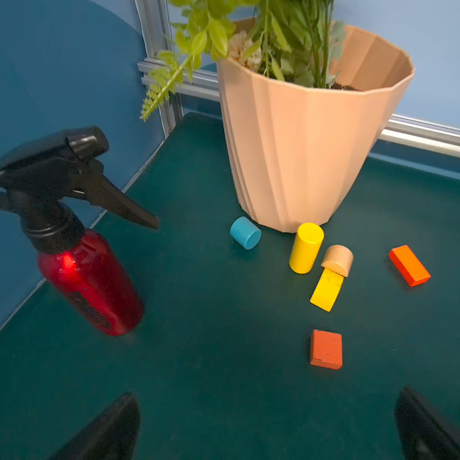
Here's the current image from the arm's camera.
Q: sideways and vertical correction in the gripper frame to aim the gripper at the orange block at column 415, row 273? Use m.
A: 0.183 meters right; 0.080 meters down
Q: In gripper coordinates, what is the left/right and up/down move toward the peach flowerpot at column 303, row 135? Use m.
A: 0.033 meters right; 0.069 meters up
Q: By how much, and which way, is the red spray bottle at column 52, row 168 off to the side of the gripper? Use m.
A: 0.117 meters left
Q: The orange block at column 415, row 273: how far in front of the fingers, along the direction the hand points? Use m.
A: 0.207 meters
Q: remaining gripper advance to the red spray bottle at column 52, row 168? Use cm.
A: 8.2 centimeters
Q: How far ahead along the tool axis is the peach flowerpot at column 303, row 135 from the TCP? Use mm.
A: 184 millimeters
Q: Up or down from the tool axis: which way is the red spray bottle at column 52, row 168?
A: up
